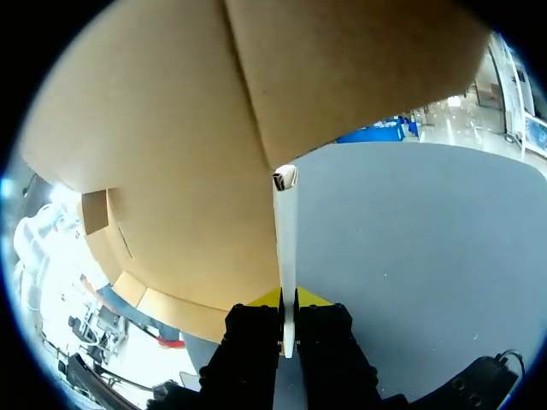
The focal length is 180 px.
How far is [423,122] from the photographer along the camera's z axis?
196.7 cm

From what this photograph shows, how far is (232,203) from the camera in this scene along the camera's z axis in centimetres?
9.3

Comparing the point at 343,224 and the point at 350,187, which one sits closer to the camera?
the point at 343,224

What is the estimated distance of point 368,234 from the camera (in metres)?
0.26

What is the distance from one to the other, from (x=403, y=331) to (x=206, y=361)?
0.28m

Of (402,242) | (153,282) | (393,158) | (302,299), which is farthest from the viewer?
(393,158)

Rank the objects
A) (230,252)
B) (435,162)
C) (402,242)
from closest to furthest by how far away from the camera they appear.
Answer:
1. (230,252)
2. (402,242)
3. (435,162)

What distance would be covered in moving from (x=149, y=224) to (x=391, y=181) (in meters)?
0.39

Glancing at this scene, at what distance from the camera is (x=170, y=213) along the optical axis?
105mm

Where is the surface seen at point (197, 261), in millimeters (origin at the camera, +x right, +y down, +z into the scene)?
(-69, 33, 124)

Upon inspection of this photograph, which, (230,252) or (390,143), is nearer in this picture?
(230,252)

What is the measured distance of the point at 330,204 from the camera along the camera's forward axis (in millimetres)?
355

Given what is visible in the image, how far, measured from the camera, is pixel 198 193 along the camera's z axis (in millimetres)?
92

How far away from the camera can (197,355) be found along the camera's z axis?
0.21m

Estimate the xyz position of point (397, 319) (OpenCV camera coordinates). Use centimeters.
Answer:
(12.1, 11.0, 14.7)

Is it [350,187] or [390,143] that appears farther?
[390,143]

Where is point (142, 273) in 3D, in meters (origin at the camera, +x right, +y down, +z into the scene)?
(-0.168, 0.064, 0.152)

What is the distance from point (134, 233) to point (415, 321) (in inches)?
11.75

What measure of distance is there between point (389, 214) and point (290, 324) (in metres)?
0.24

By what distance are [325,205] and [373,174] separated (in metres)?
0.14

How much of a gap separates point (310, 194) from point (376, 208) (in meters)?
0.17

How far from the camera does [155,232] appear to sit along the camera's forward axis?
11.8 centimetres

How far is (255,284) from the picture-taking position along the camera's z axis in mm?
124
